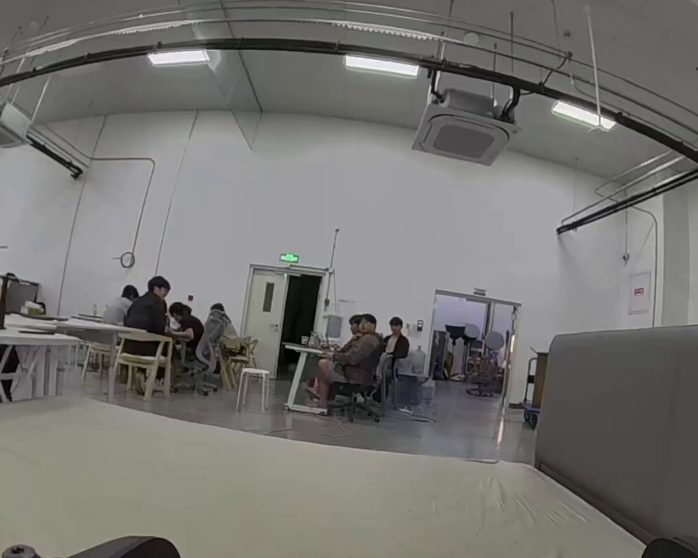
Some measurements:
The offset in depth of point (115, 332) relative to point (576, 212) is -4.92 m.
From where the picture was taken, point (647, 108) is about 3.66 m away.
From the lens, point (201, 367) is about 4.69 m away.
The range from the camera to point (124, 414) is 1.32 m.
